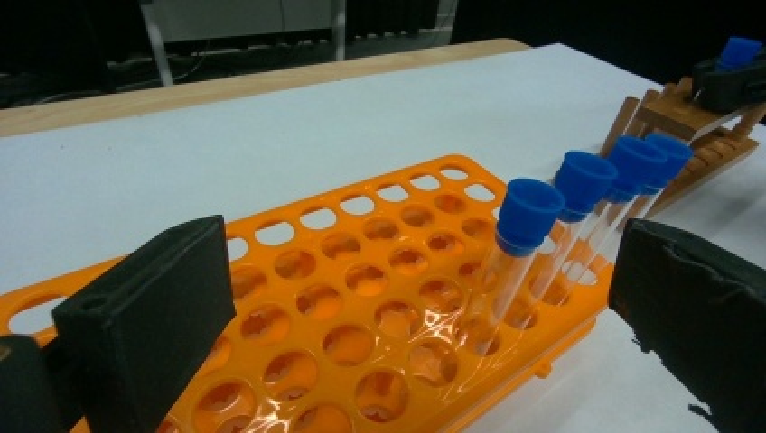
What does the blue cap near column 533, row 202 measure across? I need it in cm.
1.4
